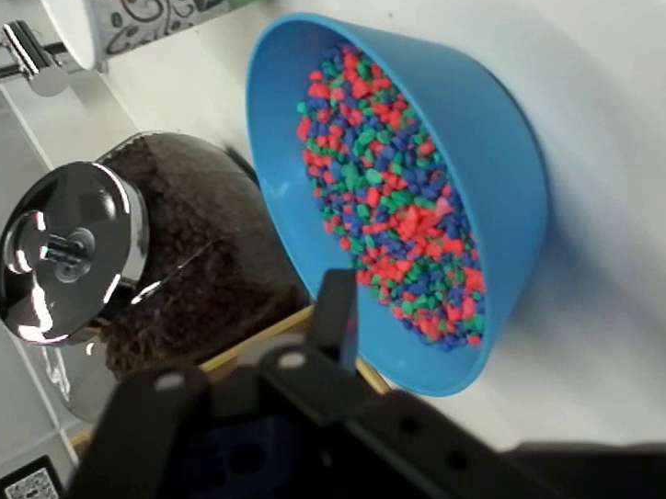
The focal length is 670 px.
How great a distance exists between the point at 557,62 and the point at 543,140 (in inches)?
1.34

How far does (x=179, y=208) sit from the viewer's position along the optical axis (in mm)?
483

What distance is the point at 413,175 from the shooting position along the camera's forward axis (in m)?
0.290

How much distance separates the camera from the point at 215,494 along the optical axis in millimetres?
115

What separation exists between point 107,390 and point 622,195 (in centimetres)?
46.9

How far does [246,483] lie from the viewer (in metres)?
0.118

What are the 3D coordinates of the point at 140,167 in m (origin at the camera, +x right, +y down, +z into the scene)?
(-0.138, -0.060, 0.509)

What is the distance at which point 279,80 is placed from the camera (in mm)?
327

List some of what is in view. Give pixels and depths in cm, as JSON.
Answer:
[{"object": "counter", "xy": [637, 175], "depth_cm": 23.5}]

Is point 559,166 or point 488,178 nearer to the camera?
point 488,178

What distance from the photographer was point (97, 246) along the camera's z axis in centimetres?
47.4

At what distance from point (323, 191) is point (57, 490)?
0.387 m

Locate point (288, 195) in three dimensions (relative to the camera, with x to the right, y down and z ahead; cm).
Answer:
(-2.3, -3.0, 37.0)

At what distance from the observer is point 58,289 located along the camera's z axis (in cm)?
47.7

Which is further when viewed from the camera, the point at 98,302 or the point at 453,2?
the point at 98,302

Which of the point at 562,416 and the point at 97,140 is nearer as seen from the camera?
the point at 562,416

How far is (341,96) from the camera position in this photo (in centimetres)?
30.8

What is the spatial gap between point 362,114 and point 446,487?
23.8 cm
